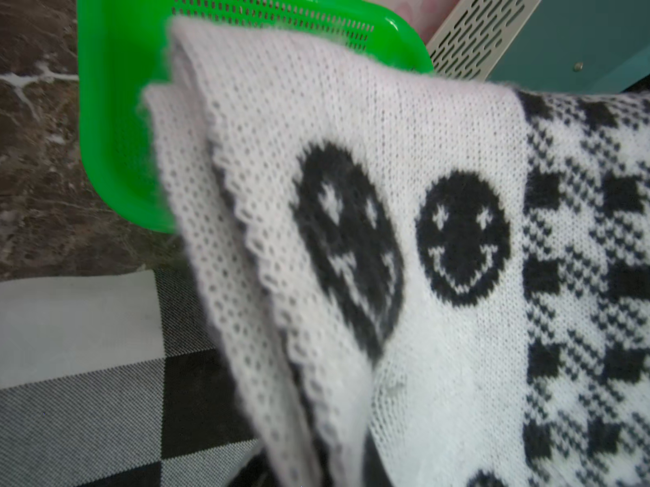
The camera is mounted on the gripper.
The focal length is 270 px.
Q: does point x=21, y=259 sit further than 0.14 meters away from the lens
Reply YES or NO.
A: YES
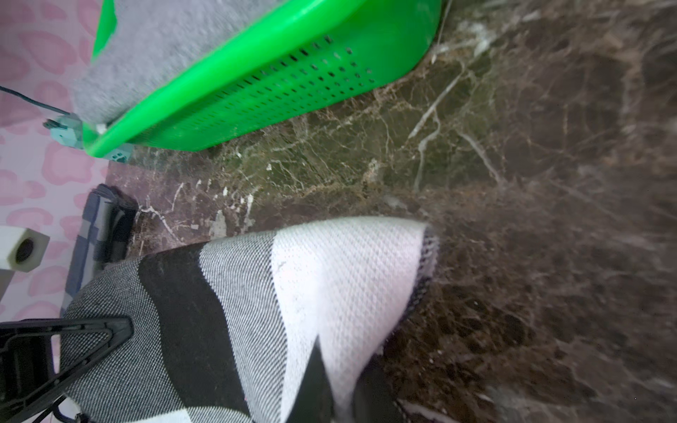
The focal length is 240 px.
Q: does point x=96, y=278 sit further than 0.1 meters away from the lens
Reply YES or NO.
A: YES
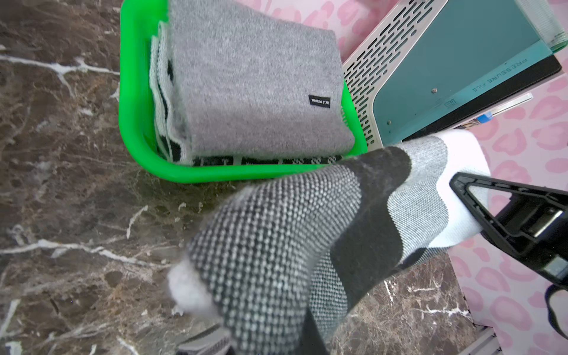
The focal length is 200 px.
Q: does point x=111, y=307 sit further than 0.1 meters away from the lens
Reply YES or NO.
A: YES
